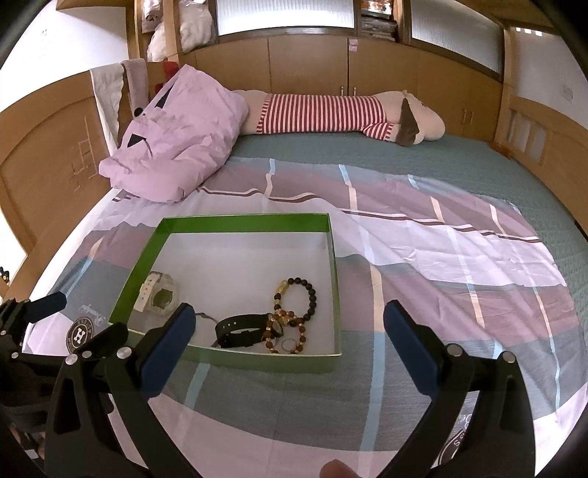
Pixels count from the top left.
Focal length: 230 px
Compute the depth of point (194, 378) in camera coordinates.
22.2 cm.
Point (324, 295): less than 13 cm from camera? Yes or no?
No.
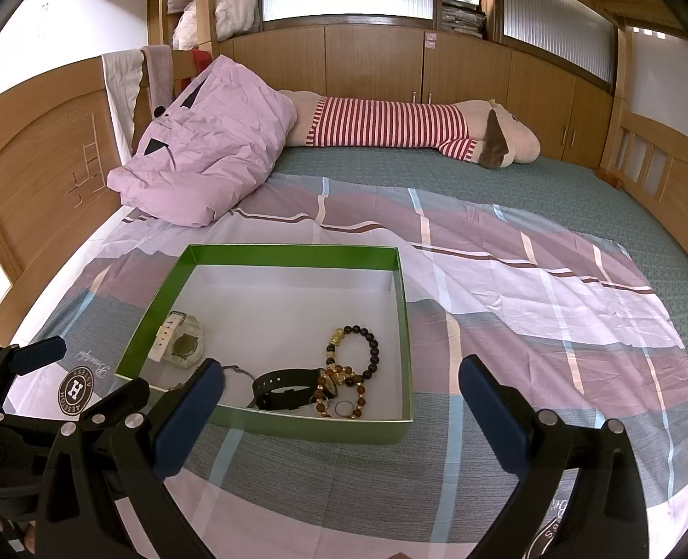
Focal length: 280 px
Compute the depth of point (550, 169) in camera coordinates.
85.9 cm.
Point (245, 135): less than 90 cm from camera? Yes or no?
Yes.
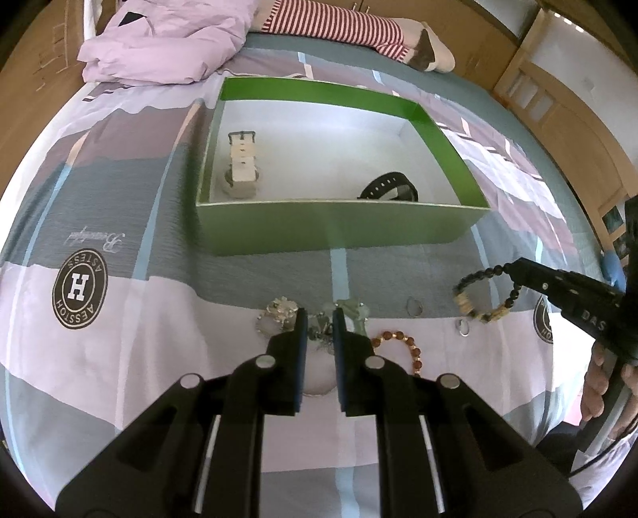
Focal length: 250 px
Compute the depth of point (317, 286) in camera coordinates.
20.9 cm.
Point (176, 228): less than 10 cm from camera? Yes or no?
No.
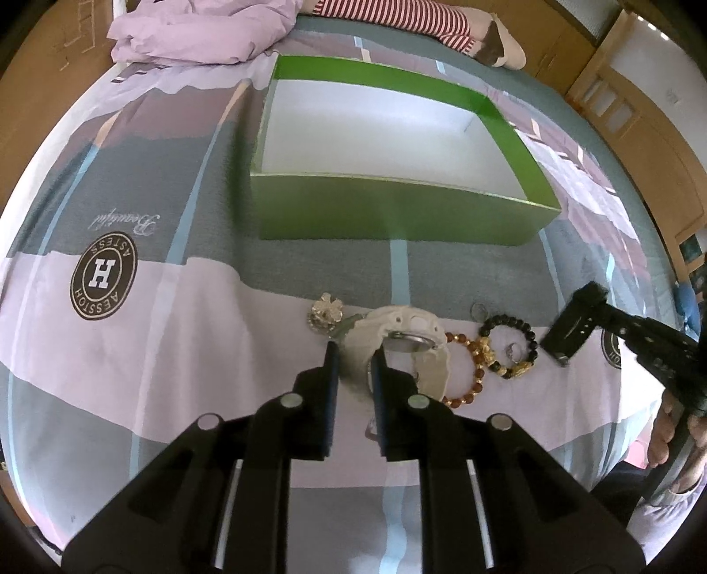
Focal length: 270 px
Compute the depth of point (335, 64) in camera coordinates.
23.3 cm.
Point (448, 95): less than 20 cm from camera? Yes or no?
No.
